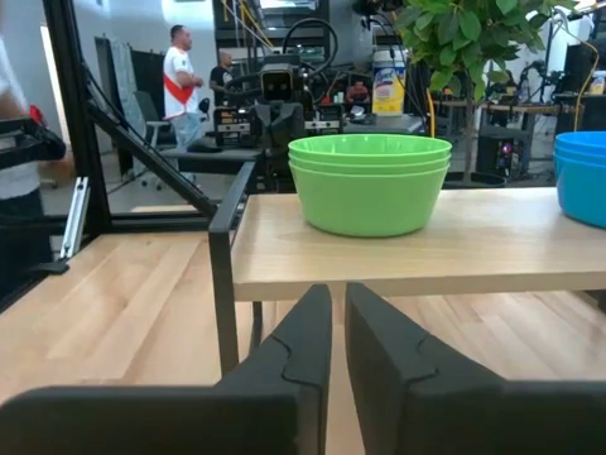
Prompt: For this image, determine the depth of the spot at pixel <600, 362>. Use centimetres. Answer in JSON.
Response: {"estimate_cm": 38.6}

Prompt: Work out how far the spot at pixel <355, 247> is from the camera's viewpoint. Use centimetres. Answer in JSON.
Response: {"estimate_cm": 27.1}

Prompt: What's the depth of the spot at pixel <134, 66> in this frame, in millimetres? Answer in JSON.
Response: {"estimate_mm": 4745}

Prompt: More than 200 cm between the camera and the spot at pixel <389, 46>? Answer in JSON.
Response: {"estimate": false}

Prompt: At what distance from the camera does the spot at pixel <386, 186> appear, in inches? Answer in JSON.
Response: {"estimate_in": 10.3}

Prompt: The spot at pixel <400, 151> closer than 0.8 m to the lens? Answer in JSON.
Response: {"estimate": true}

